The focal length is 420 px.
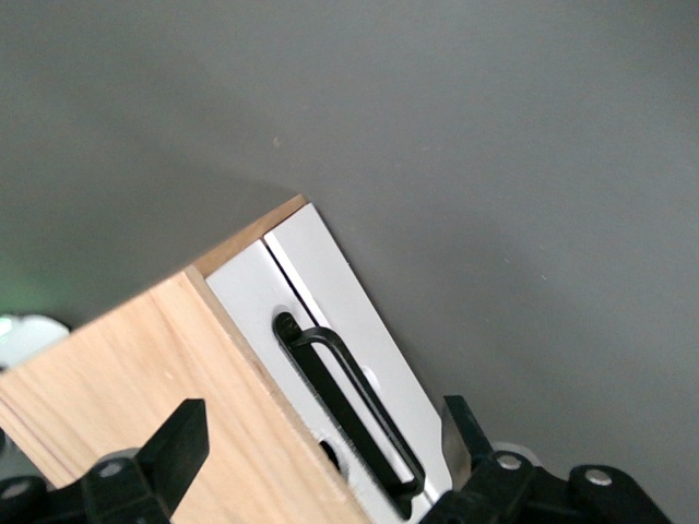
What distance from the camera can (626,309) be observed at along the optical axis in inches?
15.93

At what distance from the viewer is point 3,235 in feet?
1.819

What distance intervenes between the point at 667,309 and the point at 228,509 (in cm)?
42.6

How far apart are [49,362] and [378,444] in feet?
0.833

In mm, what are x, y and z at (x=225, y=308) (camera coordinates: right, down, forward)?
(-80, 26, 267)

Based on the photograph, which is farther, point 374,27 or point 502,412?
point 502,412

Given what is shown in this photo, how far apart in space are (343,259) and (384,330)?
8.8 centimetres

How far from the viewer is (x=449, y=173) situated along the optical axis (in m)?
0.396

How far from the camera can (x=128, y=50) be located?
1.386ft

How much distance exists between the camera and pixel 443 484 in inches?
16.54

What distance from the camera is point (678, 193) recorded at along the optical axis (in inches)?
14.10

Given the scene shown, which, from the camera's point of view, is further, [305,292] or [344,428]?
[305,292]

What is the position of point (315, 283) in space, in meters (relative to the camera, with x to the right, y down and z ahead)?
(-0.032, 0.014, 0.360)

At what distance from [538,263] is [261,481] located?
31.0 cm

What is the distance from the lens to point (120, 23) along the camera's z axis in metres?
0.414

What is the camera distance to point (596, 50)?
1.098ft

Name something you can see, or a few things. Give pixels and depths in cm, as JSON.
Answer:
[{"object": "handle", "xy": [351, 409], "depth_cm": 32.2}]
